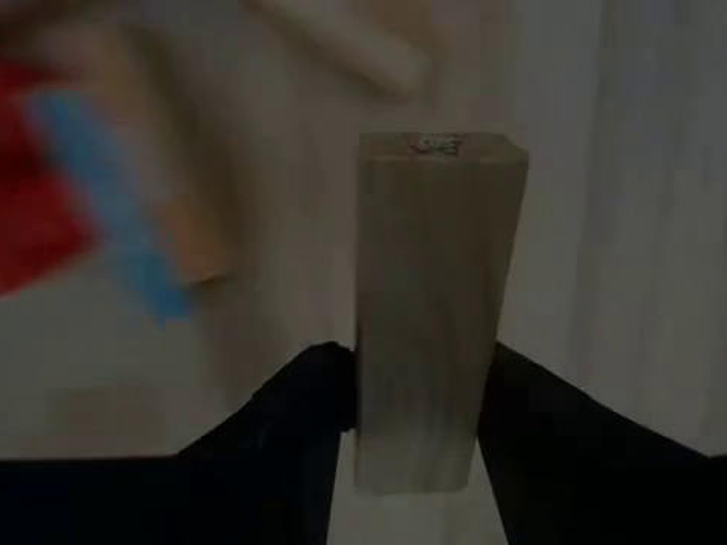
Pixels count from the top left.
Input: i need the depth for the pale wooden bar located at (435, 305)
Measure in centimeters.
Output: Approx. 8.1 cm.
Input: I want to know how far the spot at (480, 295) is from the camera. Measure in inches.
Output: Approx. 3.2 in.
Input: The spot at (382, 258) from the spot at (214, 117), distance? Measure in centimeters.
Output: Approx. 11.2 cm.
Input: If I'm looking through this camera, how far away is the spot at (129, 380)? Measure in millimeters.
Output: Approx. 196 mm.
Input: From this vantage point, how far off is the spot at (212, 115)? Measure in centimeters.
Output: Approx. 16.2 cm.
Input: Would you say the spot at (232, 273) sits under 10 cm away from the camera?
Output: No.
